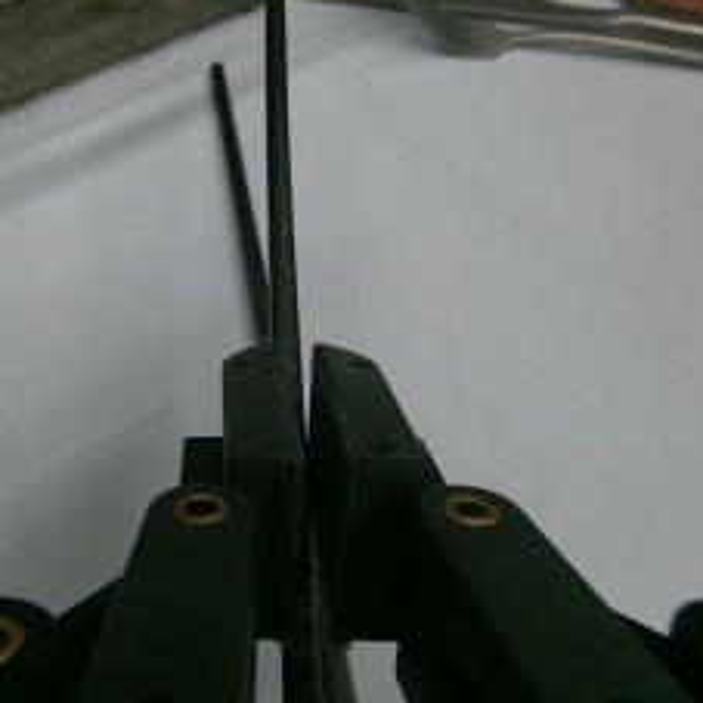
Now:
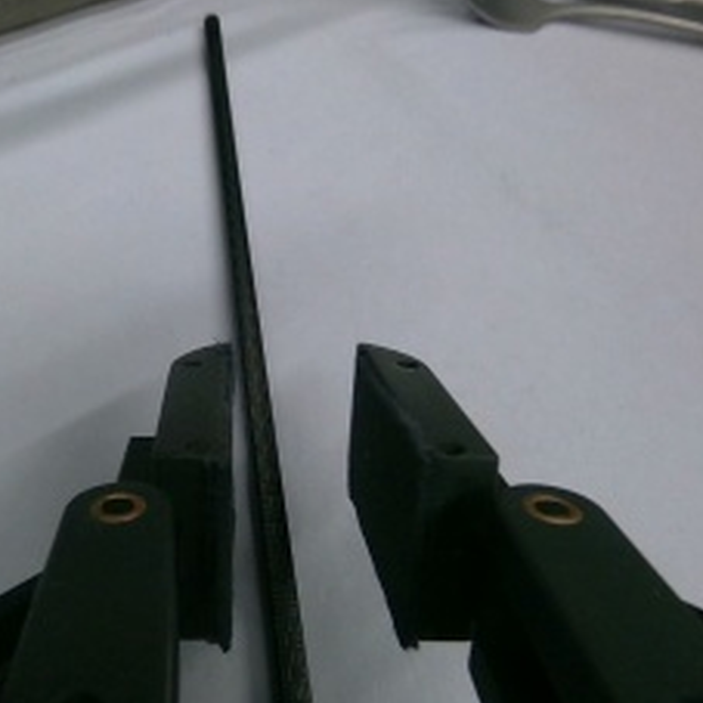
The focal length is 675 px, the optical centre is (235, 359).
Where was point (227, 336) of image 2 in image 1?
[249, 333]
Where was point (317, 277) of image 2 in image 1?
[320, 281]
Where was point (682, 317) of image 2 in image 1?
[630, 298]
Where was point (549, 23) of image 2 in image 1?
[509, 49]
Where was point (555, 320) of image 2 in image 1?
[522, 307]
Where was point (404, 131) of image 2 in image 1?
[386, 153]
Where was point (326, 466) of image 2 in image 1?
hidden
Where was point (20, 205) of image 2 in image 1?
[70, 235]
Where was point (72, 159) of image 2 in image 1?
[110, 194]
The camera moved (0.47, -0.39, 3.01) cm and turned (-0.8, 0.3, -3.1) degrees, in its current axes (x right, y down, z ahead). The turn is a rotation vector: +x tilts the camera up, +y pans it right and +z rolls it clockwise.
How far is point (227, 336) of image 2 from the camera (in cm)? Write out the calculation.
Match in image 1: (249, 333)
Lens distortion: small
With the camera's turn undone = (249, 333) rotated by (0.8, -0.3, 3.1) degrees = (247, 324)
Disparity in x = 247 - 227 = 20 px
Pixels from centre = 247 - 235 = 12 px
Depth = (focal length · move right - pixels from centre · move ahead) / disparity = (675 · 0.47 - 12 · 3.01) / 20 = (317.25 - 36.12) / 20 = 281.13 / 20 = 14.1 cm
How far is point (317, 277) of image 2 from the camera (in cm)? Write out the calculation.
Match in image 1: (320, 281)
Lens distortion: small
With the camera's turn undone = (320, 281) rotated by (0.8, -0.3, 3.1) degrees = (321, 276)
Disparity in x = 321 - 317 = 4 px, too small to triangulate
Depth ≈ 15.1 cm
